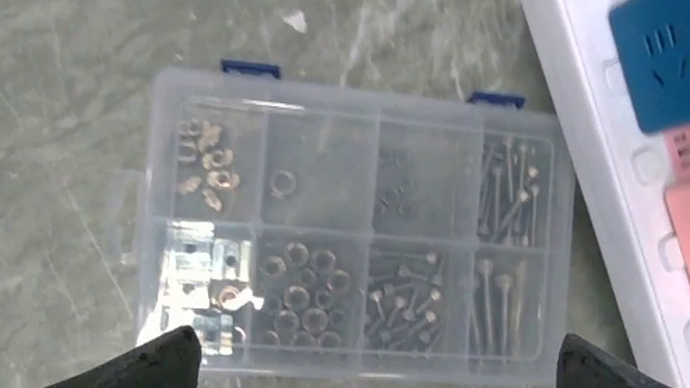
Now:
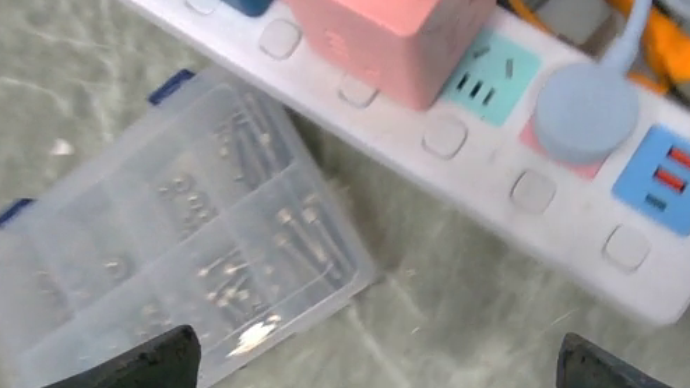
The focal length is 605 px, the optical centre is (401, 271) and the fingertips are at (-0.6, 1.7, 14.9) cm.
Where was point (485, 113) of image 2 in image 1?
out of view
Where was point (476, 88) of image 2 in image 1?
out of view
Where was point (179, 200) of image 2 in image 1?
[393, 172]
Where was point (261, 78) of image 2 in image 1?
[614, 181]
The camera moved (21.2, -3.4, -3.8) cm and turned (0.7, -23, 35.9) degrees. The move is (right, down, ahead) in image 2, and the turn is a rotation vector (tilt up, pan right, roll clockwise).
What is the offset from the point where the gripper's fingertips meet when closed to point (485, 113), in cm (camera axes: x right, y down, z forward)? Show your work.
Same point in image 1: out of view, so can't triangulate
Depth by eye ≈ 24.4 cm
Right of the camera = (x - centre x) · depth / focal length = (485 - 401) · 24.4 / 605 = 3.4 cm
Down from the camera = (y - centre y) · depth / focal length = (113 - 271) · 24.4 / 605 = -6.4 cm
From the fingertips = (right, down, depth) - fingertips = (3.4, -6.4, 24.4) - (-0.6, 1.7, 14.9) = (4.0, -8.1, 9.5) cm
Would closing now pinch that exact spot? no
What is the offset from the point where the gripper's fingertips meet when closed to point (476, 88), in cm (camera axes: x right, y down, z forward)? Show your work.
Same point in image 1: out of view, so can't triangulate
Depth by eye ≈ 24.8 cm
Right of the camera = (x - centre x) · depth / focal length = (476 - 401) · 24.8 / 605 = 3.1 cm
Down from the camera = (y - centre y) · depth / focal length = (88 - 271) · 24.8 / 605 = -7.5 cm
From the fingertips = (right, down, depth) - fingertips = (3.1, -7.5, 24.8) - (-0.6, 1.7, 14.9) = (3.7, -9.2, 9.9) cm
Would closing now pinch that exact spot? no
